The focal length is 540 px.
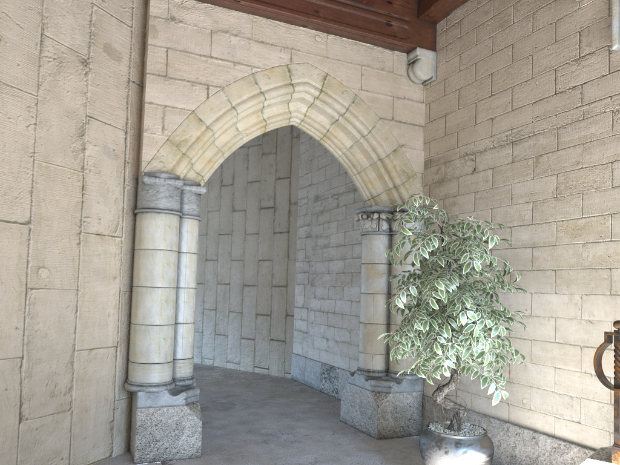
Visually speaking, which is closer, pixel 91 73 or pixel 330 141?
pixel 91 73

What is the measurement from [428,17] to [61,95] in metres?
2.69

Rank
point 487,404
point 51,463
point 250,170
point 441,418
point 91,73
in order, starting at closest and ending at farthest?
point 51,463 < point 91,73 < point 487,404 < point 441,418 < point 250,170

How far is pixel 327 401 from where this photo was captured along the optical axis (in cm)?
517

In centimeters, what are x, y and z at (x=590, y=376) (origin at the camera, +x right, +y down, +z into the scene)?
(146, 62, 280)

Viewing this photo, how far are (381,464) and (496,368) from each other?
942 millimetres

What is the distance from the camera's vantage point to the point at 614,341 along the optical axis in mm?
2322

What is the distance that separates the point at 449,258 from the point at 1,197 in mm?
2309

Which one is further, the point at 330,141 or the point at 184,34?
the point at 330,141

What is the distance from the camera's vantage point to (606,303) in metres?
2.73

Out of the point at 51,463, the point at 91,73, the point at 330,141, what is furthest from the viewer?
the point at 330,141

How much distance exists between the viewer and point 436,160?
4.08 metres

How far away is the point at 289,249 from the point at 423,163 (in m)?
2.68

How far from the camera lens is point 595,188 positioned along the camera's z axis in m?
2.83

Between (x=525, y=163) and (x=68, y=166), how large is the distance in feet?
8.78

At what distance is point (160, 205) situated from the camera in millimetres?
3311

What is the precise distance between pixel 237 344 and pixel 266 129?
3754mm

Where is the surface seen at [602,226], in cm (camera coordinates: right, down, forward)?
(151, -16, 278)

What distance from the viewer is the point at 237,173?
7.19 metres

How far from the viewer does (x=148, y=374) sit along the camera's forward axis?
3249 millimetres

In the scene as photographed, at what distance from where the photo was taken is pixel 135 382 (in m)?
3.26

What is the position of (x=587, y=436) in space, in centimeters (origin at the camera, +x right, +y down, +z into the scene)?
(144, 93, 279)

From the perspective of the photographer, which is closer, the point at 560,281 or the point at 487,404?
the point at 560,281
